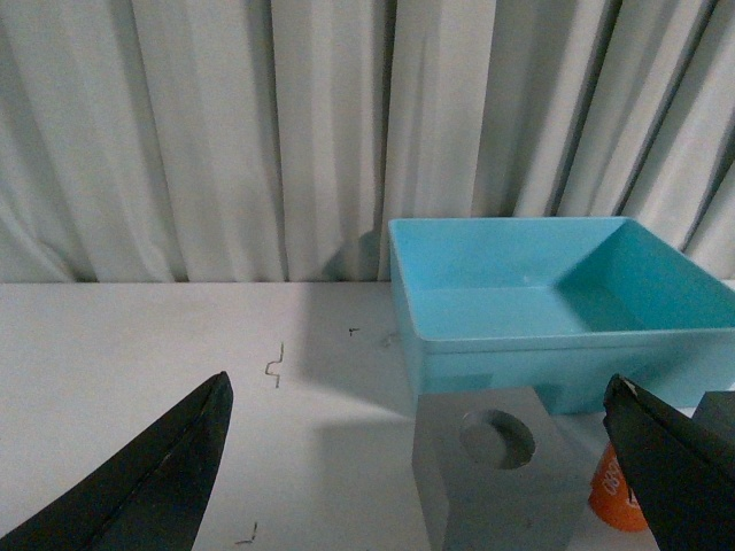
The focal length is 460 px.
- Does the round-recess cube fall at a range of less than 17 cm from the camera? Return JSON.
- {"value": false}
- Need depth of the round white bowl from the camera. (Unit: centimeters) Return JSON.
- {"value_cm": null}
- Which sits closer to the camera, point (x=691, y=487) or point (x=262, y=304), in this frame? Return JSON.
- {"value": "point (x=691, y=487)"}
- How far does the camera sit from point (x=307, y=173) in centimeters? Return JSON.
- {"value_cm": 53.9}
